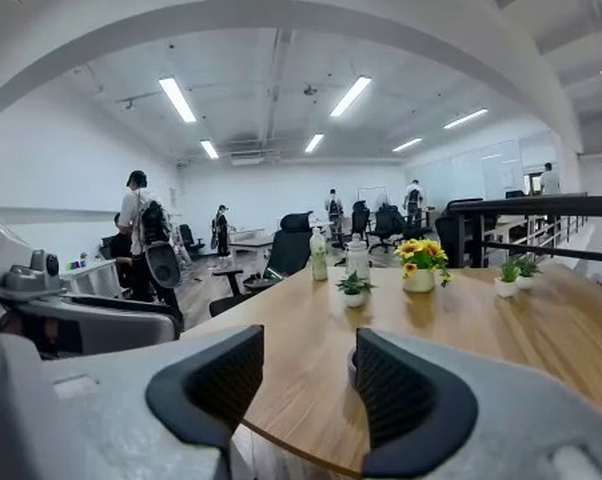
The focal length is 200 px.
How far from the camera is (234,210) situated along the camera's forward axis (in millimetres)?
5916

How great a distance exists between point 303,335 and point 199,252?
6.567m

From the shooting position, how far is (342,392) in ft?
0.925

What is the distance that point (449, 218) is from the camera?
4.441ft

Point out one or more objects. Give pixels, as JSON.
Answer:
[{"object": "table", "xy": [526, 348]}]

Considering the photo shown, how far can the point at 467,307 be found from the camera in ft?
1.420

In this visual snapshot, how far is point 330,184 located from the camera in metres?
5.897

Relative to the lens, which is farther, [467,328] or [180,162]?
[180,162]

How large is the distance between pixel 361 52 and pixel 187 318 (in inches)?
182.04

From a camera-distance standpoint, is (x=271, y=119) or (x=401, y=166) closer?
(x=271, y=119)

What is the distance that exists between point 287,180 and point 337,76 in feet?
10.615

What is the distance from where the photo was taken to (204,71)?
2407 mm

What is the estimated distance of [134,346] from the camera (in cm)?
10.2

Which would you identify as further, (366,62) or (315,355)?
(366,62)

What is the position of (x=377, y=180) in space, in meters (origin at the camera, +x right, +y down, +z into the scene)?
(2.368, -1.851, 5.883)

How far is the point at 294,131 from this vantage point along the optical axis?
527.1 centimetres

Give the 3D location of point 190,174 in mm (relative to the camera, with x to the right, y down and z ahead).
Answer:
(-3541, -2077, 5810)

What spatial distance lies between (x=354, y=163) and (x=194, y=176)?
5.043 metres
